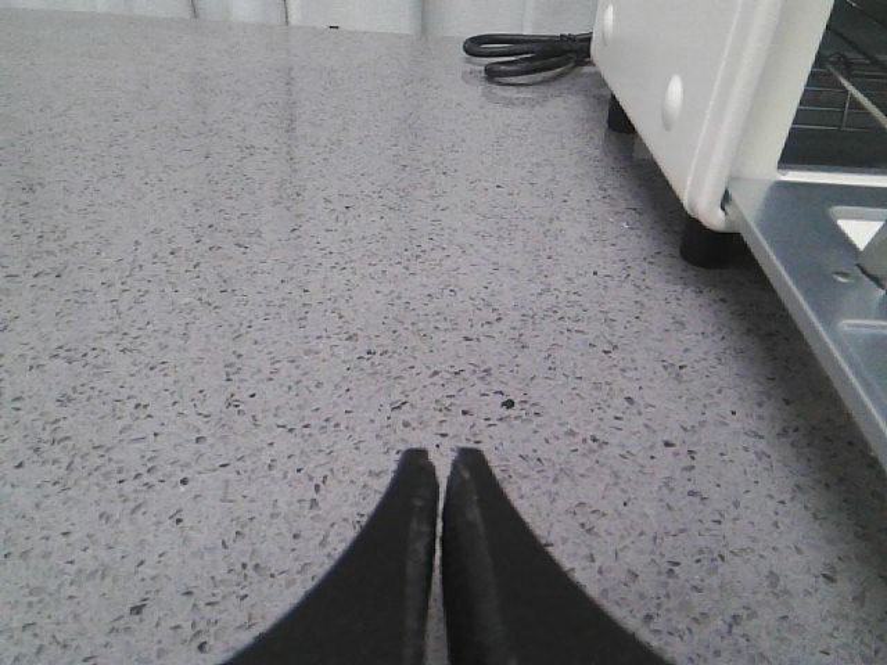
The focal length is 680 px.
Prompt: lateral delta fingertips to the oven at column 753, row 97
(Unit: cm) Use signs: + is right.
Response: +9.6

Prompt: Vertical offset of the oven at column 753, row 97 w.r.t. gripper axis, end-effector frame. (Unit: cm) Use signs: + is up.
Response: +5.7

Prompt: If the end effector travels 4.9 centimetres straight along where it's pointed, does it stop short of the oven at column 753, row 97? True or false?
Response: true

